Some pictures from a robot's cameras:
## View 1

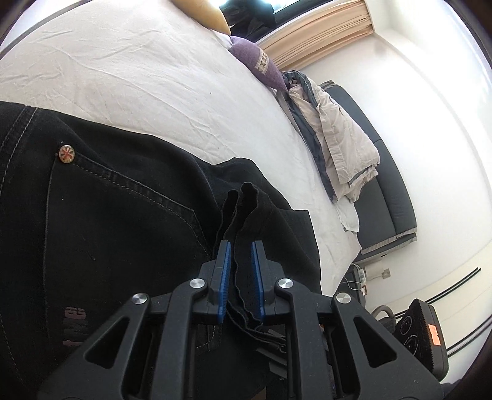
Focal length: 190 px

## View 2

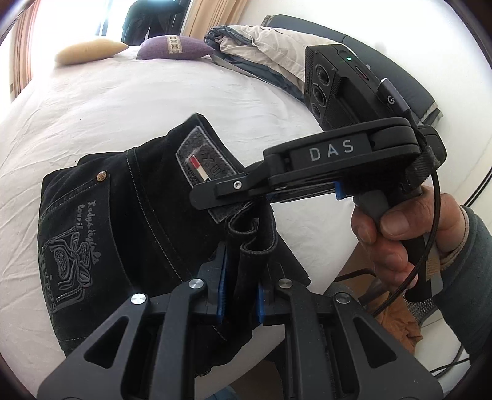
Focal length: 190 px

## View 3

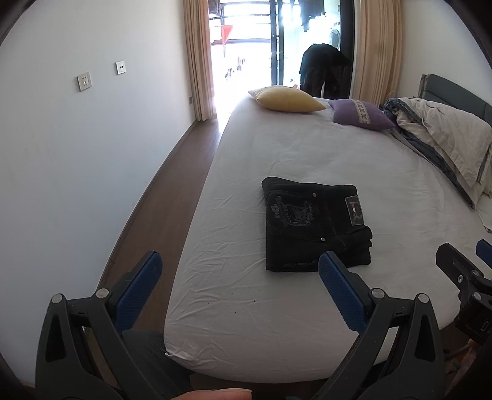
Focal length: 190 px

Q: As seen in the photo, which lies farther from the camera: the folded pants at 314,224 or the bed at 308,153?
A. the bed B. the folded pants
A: A
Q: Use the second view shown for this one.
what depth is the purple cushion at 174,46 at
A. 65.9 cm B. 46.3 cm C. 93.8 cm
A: A
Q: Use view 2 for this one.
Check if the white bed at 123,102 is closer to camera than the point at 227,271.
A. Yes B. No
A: B
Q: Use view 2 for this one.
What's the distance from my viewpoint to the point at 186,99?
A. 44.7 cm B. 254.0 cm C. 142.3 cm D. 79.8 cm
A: A
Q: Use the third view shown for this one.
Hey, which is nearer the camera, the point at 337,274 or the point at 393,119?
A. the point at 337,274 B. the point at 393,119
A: A
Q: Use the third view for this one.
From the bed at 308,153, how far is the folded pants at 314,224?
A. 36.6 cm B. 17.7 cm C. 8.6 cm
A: A
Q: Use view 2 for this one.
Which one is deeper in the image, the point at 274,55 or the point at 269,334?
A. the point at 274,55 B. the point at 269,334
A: A
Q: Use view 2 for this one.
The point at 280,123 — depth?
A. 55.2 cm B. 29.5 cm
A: A
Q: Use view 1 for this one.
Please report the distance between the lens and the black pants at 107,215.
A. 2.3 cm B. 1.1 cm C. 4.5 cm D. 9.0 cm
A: D
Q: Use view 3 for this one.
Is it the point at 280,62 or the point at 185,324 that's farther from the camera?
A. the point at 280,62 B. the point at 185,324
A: A
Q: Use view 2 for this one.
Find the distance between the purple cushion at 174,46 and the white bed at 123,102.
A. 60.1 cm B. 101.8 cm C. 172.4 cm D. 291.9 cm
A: A
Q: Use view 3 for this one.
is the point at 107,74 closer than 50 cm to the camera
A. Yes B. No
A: B
